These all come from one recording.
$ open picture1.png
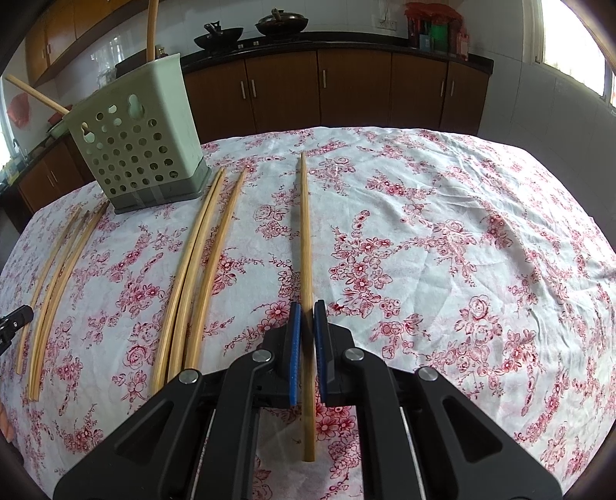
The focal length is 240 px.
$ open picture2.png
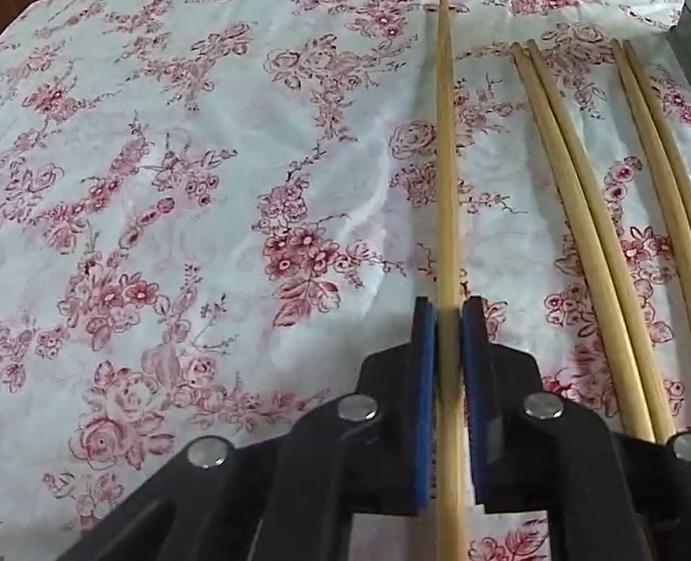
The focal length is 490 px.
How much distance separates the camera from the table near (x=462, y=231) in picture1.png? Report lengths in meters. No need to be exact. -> ~0.17 m
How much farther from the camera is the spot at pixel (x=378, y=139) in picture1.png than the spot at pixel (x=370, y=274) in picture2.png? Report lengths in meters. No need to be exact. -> 0.14 m
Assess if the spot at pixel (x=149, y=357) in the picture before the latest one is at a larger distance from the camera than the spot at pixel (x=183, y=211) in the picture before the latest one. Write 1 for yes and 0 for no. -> 0
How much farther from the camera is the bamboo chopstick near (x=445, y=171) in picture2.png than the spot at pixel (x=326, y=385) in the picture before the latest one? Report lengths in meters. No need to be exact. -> 0.09 m
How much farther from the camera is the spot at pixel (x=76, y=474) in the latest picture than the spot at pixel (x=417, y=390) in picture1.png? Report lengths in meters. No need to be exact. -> 0.06 m
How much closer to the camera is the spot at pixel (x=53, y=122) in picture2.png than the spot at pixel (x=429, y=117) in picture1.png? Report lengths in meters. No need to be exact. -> 0.99 m
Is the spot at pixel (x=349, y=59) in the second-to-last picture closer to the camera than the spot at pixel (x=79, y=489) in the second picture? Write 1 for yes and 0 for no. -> 0
